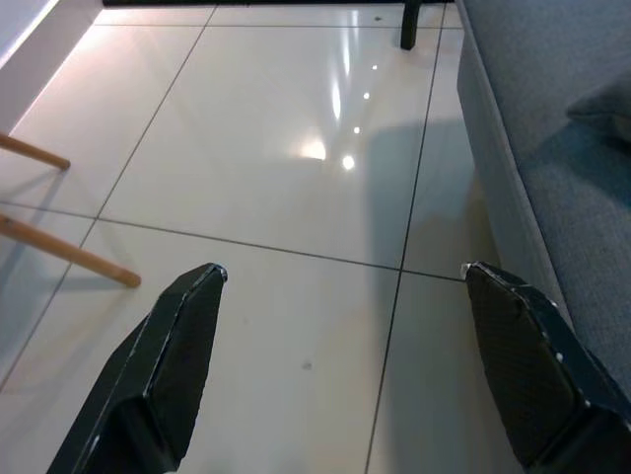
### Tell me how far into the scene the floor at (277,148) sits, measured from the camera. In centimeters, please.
80.7 centimeters or so.

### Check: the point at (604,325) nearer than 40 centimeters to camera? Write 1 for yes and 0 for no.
1

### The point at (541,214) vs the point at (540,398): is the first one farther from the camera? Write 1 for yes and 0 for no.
1

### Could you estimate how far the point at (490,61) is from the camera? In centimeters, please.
That's 39.6 centimeters.

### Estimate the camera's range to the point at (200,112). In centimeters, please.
I'd estimate 89.3 centimeters.

